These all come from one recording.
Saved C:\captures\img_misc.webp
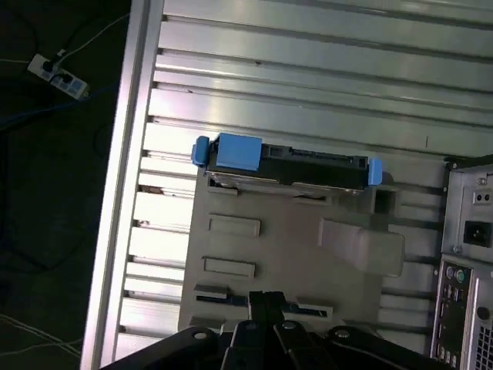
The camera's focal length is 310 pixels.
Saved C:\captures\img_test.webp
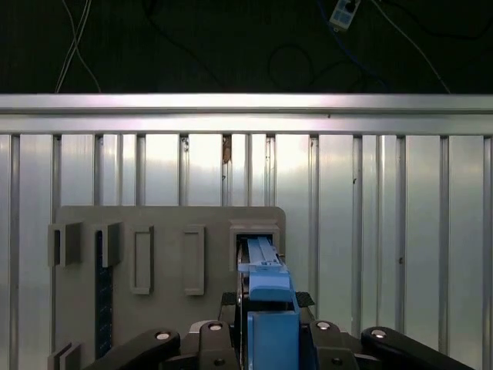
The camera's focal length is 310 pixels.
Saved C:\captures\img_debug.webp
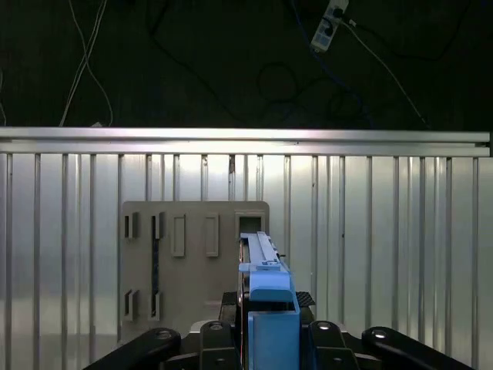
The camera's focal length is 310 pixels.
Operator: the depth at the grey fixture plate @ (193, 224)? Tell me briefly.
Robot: 425 millimeters.
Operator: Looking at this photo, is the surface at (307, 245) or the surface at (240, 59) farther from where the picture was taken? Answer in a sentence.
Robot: The surface at (240, 59) is further.
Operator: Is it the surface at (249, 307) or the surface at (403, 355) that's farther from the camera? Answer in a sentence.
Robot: The surface at (249, 307) is more distant.
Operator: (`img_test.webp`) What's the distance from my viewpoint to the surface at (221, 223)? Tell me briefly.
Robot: 270 millimeters, roughly.
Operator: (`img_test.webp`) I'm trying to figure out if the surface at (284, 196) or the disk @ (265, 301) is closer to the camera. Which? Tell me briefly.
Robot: Looks like the disk @ (265, 301).
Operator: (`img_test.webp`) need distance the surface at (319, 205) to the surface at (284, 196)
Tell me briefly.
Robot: roughly 34 millimeters
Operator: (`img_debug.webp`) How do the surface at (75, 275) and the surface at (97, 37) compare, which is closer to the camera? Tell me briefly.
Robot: Should be the surface at (75, 275).
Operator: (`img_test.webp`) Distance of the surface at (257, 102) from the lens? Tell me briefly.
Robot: Estimated at 277 millimeters.
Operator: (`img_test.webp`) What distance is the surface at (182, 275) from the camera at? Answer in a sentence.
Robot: The depth is 269 millimeters.
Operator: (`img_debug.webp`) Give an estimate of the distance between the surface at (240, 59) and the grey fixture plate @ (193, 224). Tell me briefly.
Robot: roughly 1004 millimeters
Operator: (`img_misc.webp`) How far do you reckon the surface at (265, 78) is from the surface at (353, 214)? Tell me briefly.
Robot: About 182 millimeters.
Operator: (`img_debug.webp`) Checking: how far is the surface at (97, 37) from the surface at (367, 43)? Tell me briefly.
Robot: Estimated: 1118 millimeters.
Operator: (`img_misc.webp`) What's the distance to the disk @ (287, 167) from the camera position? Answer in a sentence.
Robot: It's roughly 190 millimeters from the lens.
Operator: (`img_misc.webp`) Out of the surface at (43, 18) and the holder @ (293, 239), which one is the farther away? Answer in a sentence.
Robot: It's the surface at (43, 18).
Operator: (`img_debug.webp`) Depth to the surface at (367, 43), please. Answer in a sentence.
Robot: It's roughly 1252 millimeters from the lens.
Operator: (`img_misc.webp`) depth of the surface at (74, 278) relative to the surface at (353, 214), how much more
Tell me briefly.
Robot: Around 807 millimeters, I think.
